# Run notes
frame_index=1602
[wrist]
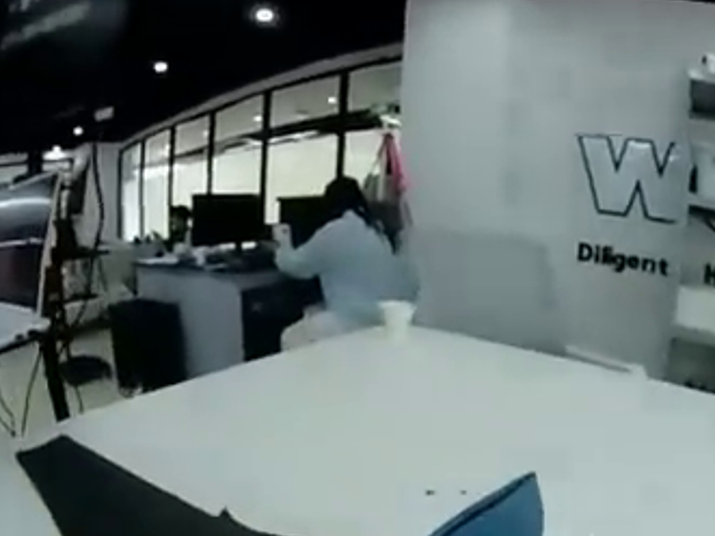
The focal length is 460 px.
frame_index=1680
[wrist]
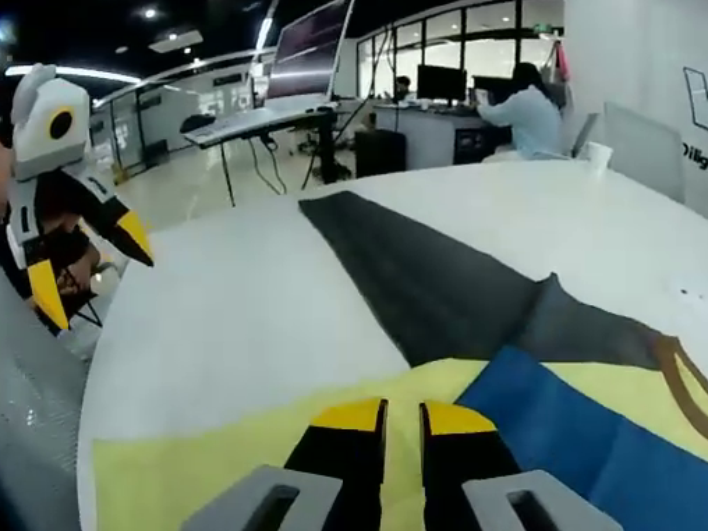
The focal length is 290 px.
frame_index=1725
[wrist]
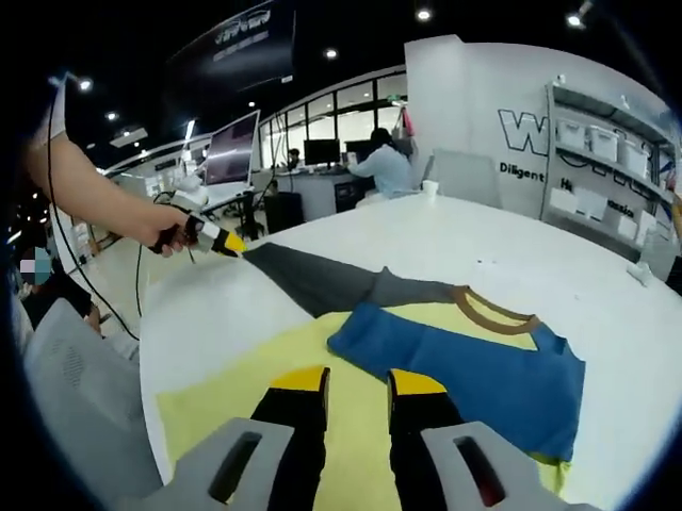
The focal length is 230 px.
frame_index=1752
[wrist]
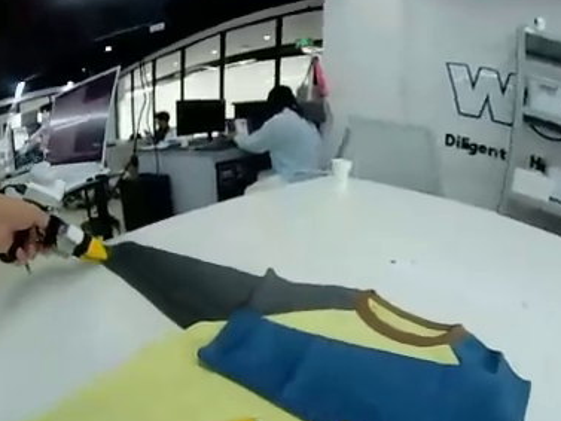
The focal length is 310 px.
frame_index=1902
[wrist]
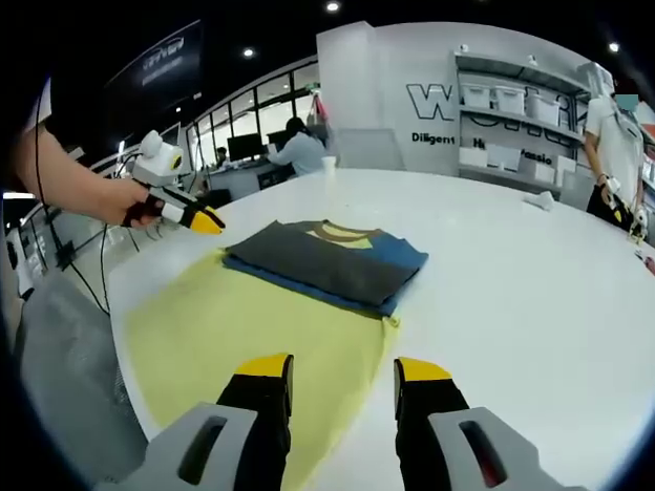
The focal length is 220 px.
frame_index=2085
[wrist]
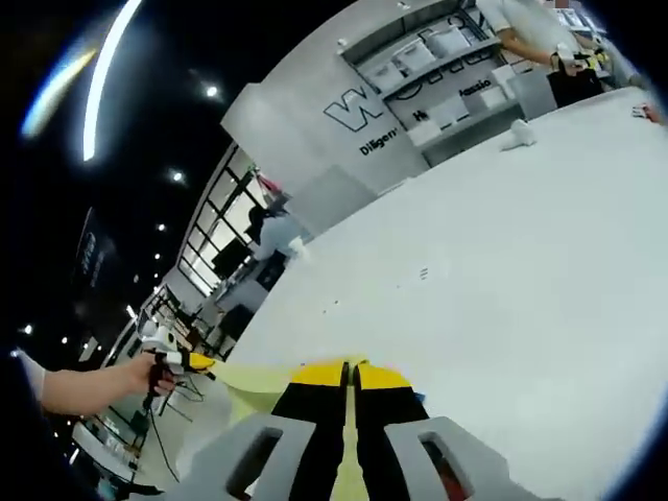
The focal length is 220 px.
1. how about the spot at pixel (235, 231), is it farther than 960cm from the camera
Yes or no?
No
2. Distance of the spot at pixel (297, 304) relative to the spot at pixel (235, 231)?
Approximately 422cm
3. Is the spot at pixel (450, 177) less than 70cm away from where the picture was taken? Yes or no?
Yes
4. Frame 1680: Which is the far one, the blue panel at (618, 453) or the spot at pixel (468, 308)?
The spot at pixel (468, 308)
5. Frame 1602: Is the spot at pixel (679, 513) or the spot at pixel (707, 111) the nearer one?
The spot at pixel (679, 513)
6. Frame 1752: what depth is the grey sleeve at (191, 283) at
Approximately 41cm
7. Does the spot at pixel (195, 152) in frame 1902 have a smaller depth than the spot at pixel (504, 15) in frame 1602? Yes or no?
No
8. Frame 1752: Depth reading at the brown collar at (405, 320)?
Approximately 32cm
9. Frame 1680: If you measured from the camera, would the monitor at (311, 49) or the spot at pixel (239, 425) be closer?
The spot at pixel (239, 425)
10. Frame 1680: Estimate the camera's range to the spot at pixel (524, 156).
Approximately 155cm
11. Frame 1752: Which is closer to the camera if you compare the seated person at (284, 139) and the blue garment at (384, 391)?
The blue garment
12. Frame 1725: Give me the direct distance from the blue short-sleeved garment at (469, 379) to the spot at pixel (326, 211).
Approximately 224cm
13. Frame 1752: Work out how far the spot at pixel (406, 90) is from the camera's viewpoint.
Approximately 236cm
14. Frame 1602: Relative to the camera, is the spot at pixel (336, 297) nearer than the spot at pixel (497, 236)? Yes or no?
No
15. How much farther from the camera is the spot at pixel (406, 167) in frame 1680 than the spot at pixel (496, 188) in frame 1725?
133cm
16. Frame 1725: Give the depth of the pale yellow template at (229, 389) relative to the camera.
Approximately 18cm
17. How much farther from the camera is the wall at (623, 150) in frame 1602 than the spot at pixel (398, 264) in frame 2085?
173cm
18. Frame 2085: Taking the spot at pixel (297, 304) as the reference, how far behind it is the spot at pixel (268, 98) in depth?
Approximately 140cm
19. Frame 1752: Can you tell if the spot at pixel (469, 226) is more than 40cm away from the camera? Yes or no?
Yes
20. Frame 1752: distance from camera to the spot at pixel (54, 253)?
Approximately 40cm
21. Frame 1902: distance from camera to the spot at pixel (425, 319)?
Approximately 21cm
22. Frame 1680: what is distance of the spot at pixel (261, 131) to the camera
Approximately 47cm
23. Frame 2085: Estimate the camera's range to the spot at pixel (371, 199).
Approximately 129cm
